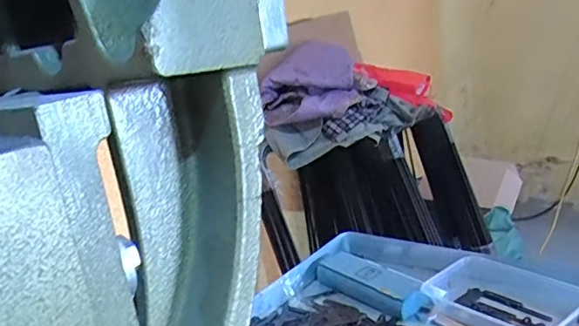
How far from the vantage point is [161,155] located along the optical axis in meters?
0.219

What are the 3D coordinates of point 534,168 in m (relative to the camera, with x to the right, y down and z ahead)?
(1.210, 0.028, 2.617)

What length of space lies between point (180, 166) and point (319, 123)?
1.284 meters

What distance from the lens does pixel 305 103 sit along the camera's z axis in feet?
4.922

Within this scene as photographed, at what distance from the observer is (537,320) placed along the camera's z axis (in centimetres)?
60.3

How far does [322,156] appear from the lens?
5.532 ft

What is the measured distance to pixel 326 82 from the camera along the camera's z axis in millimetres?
1490

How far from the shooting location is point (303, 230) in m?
1.936

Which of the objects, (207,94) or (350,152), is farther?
(350,152)

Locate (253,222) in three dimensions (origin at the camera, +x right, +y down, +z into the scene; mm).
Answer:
(-15, 25, 222)

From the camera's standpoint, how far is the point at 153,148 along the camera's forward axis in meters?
0.216

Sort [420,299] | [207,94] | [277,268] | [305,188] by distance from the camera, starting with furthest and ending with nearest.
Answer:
[305,188] → [277,268] → [420,299] → [207,94]

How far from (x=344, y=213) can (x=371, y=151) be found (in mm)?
306

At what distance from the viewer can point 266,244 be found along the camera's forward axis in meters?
1.649

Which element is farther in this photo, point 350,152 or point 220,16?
point 350,152

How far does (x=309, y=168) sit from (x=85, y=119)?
1623 millimetres

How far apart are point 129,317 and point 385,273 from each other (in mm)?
556

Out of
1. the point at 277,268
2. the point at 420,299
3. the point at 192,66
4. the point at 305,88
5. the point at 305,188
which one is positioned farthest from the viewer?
the point at 305,188

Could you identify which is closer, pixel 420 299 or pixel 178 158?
pixel 178 158

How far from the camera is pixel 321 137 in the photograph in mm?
1583

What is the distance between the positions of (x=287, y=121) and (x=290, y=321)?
0.956 metres

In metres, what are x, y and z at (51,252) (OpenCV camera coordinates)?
(-0.070, 0.026, 0.156)

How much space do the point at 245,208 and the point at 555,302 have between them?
0.554m
